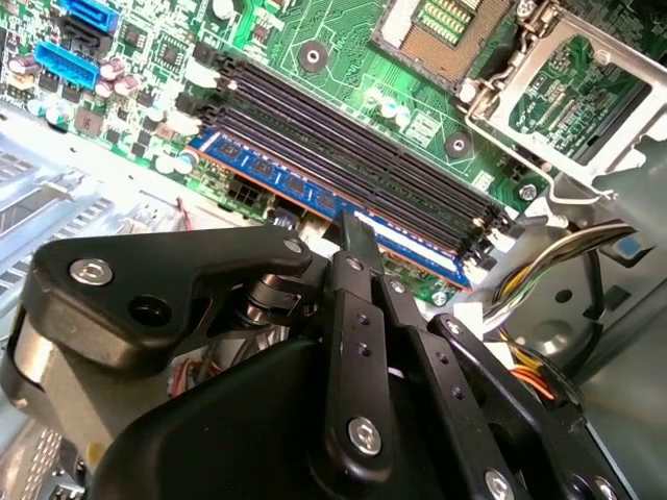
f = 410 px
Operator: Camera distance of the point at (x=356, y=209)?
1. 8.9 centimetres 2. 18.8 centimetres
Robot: 2
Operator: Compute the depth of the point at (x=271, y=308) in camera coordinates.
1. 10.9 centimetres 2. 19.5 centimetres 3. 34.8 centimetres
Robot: 1
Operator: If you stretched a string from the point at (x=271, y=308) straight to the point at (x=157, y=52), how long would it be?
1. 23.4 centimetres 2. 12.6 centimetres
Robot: 2
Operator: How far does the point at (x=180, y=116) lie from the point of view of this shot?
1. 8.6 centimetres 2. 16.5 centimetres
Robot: 2
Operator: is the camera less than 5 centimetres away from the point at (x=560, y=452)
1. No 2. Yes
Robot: 1
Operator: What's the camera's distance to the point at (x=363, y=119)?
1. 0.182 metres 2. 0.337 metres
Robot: 1
